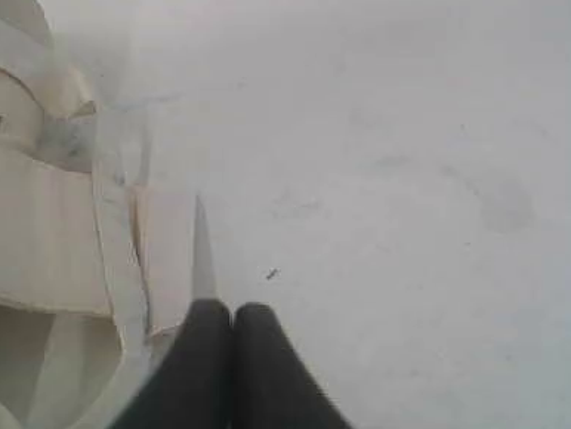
How far forward along the approach axis does the handle wrap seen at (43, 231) sit relative to the gripper's fingertips, in m? Answer: 0.212
Does aligning the hand with the handle wrap involve moving right? Answer: no
